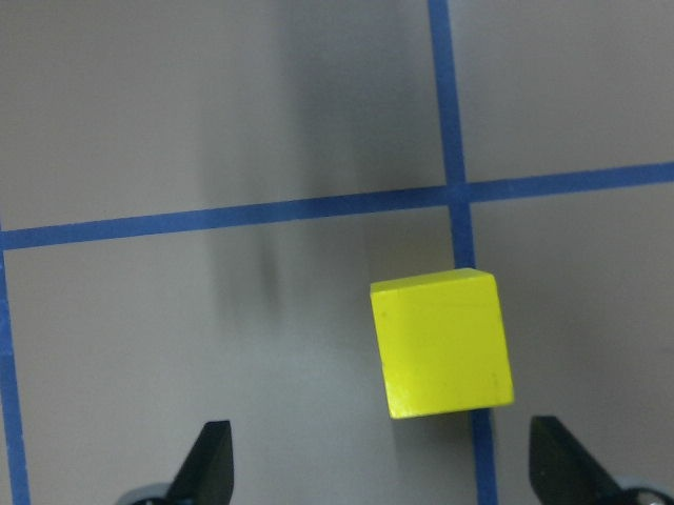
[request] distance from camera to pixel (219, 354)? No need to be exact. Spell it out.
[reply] twenty-four centimetres
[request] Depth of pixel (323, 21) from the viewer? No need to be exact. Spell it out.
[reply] twenty-four centimetres
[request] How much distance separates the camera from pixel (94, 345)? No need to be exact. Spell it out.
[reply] twenty-five centimetres
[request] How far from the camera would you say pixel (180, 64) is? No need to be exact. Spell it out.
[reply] twenty-four centimetres
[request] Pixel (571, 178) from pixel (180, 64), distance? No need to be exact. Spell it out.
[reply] twenty centimetres
